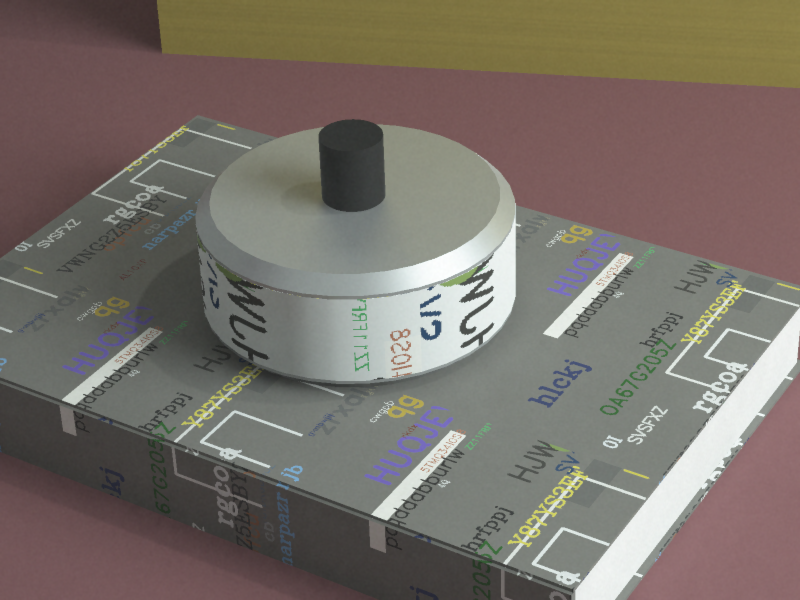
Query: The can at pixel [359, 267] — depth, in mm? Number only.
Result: 532
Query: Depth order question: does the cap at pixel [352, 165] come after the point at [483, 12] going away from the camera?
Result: no
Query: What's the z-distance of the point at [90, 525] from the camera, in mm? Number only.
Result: 546
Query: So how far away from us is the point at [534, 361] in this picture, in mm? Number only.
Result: 557
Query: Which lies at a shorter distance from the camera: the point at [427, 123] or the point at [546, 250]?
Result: point at [546, 250]
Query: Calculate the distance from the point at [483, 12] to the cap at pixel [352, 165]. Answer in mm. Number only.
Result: 204
